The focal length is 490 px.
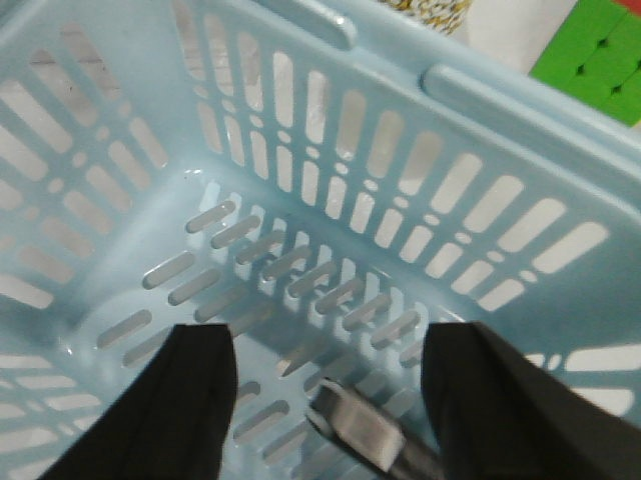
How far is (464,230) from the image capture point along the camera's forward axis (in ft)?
0.839

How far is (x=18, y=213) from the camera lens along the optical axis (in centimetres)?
25.3

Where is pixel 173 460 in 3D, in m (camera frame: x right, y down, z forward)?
(-0.021, 0.034, 0.073)

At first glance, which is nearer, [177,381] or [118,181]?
[177,381]

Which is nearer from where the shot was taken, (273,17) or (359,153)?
(273,17)

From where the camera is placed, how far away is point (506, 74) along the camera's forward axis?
180mm

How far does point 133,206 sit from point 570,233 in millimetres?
263

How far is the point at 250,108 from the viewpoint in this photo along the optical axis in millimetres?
272

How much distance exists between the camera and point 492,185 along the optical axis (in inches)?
8.46

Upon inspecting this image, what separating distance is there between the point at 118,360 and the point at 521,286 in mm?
248

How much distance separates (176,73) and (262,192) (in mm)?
105

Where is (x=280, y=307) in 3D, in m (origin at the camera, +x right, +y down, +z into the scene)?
(-0.024, 0.053, 0.332)

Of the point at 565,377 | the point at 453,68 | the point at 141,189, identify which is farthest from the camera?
the point at 141,189

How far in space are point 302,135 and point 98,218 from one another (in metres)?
0.143

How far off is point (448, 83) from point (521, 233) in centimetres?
8.9

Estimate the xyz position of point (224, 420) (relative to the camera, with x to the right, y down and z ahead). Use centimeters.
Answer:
(-1.9, 4.0, 10.3)

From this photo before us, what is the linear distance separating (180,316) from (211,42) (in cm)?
17.8

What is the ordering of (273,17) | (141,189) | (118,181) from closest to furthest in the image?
(273,17) < (118,181) < (141,189)

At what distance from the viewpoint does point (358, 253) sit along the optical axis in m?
0.342

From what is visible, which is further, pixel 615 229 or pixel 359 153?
pixel 359 153

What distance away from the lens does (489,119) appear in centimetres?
18.8

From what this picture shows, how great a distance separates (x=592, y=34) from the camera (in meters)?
0.333

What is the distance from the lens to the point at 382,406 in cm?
31.1
